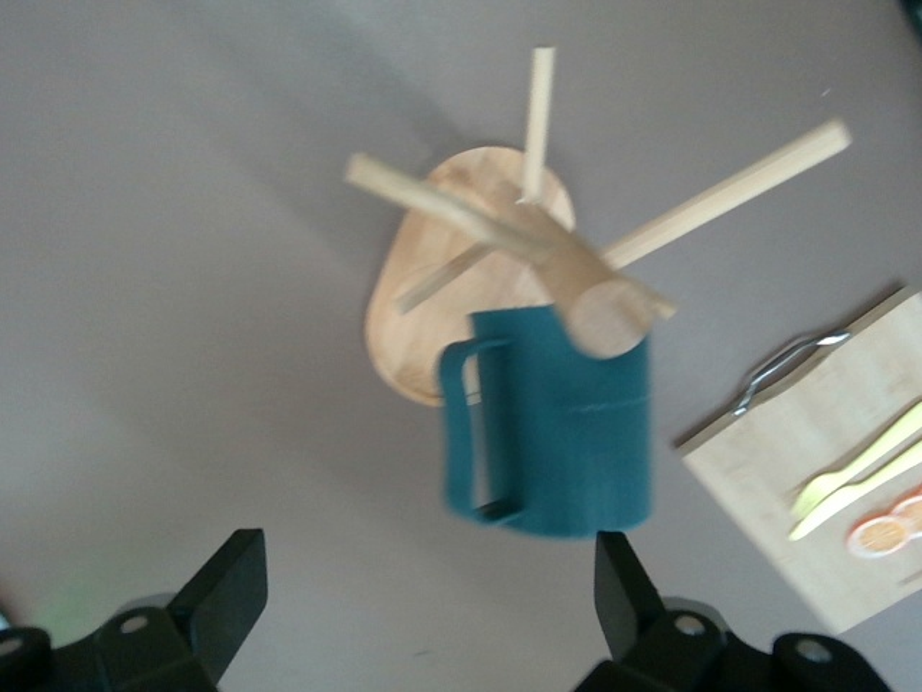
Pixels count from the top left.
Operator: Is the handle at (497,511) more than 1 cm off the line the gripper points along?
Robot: yes
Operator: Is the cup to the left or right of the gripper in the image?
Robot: right
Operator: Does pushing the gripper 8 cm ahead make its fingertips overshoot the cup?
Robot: yes
